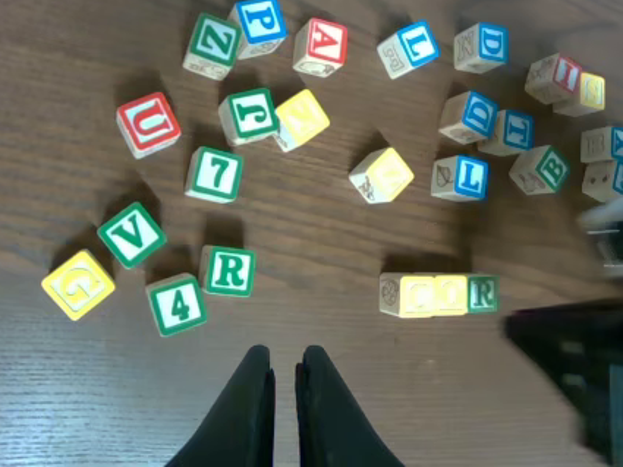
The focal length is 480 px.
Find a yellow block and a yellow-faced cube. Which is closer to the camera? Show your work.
Yellow block: pixel (76, 284), depth ~ 27.5 cm
Yellow-faced cube: pixel (304, 122), depth ~ 33.0 cm
Depths: 27.5 < 33.0
Answer: yellow block
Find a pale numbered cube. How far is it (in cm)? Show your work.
Location: (409, 49)
Edge pixels: (383, 61), (433, 37)
Apparent span = sqrt((433 - 383)**2 + (61 - 37)**2) = 55 px
True span ~ 4.1 cm
Depth = focal length * true span / apparent span = 480 * 4.1 / 55 = 35.8 cm
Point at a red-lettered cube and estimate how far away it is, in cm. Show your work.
Location: (148, 123)
Edge pixels: (124, 137), (172, 112)
Apparent span = sqrt((172 - 124)**2 + (137 - 112)**2) = 54 px
True span ~ 3.3 cm
Depth = focal length * true span / apparent span = 480 * 3.3 / 54 = 29.3 cm
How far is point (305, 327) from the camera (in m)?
0.353
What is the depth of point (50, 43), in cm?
30.7
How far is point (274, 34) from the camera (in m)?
0.325
